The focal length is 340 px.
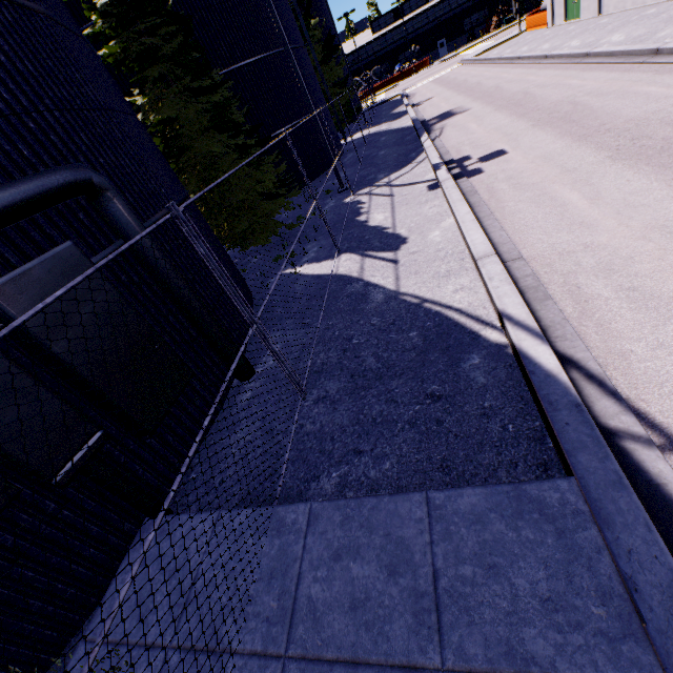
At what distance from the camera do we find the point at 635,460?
290 centimetres

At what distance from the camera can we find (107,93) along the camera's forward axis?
6184 mm

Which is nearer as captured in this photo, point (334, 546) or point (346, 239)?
point (334, 546)

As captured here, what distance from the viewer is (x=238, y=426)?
539cm

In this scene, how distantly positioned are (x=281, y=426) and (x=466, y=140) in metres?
13.5

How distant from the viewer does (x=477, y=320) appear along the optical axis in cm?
545

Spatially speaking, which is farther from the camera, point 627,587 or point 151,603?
point 151,603

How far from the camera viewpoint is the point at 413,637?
8.10 feet

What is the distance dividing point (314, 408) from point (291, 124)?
717 inches

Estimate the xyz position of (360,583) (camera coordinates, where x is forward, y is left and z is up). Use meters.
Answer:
(2.88, -0.20, -2.11)

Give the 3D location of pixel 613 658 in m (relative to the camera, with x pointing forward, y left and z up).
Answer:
(2.02, -1.67, -1.94)

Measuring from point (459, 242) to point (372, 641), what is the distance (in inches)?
284

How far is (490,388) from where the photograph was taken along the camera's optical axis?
4367 millimetres

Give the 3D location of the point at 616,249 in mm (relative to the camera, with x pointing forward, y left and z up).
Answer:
(5066, -4219, 1306)

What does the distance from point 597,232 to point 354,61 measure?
79.2m

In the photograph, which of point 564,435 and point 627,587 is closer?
point 627,587

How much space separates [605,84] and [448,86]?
20.6 meters

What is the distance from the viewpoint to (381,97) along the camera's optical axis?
2029 inches

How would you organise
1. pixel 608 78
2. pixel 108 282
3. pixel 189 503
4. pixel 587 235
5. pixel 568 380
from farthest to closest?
pixel 608 78, pixel 587 235, pixel 189 503, pixel 108 282, pixel 568 380

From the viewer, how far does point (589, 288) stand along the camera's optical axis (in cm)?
470

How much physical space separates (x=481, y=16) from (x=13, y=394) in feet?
280

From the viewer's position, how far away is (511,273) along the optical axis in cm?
555

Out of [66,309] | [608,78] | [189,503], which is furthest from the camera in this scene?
[608,78]
